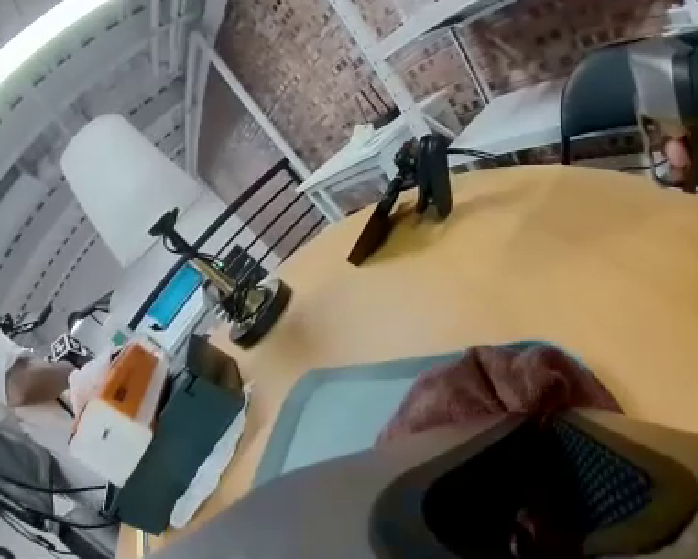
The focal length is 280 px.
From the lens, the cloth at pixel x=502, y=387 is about 9.7 centimetres away.
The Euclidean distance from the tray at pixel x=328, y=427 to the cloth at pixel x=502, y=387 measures 15.7 centimetres.
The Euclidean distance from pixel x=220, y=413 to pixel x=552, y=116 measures 101.6 centimetres.
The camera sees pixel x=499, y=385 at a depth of 9.9 centimetres.
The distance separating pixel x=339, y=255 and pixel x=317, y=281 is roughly 5.3 centimetres.
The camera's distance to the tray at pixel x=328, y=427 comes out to 21.1 centimetres.
